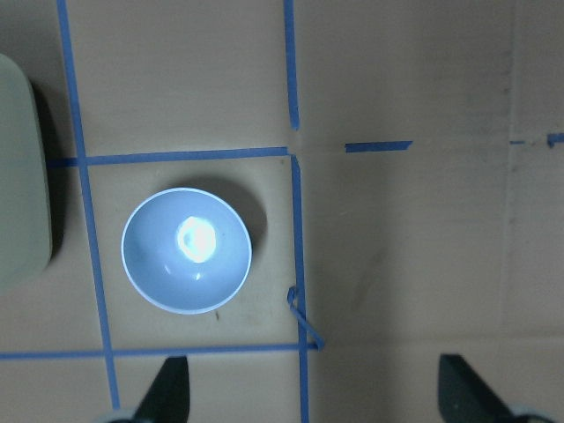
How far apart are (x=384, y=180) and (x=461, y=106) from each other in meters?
0.113

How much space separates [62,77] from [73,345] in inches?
12.60

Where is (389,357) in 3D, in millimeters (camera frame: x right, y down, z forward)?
(128, 180, 502)

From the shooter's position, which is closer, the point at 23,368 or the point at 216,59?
the point at 216,59

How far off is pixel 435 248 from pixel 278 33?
29.7 centimetres

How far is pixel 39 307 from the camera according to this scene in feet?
1.629

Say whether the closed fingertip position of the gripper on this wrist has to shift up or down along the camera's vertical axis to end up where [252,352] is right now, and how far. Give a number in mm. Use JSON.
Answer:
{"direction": "down", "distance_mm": 118}

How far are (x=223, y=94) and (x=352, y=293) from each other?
274mm

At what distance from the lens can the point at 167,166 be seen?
46.4 centimetres

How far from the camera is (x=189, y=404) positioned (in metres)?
0.146

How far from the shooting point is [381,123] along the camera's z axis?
0.448 m

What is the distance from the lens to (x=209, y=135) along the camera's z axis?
45.5cm

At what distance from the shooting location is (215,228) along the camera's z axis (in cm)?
47.2

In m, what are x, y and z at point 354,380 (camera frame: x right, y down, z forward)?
(0.086, 0.211, 0.508)

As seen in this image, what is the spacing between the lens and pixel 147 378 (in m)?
0.514

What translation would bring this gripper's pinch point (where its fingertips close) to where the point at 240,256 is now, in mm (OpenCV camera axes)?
(-64, -7, 301)

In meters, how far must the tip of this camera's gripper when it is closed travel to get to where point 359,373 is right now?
0.383

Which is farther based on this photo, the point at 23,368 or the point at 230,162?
the point at 23,368

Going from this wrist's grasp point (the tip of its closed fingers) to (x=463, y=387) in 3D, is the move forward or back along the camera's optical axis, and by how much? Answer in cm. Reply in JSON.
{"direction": "back", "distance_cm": 3.6}

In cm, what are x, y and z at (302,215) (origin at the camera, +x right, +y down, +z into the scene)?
(1.9, 0.5, 47.0)

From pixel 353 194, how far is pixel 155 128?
234 mm

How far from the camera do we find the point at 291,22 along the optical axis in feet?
1.412

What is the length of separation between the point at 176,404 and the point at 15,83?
426 mm

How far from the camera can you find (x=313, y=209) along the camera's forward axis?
1.537ft

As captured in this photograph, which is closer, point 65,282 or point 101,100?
point 101,100
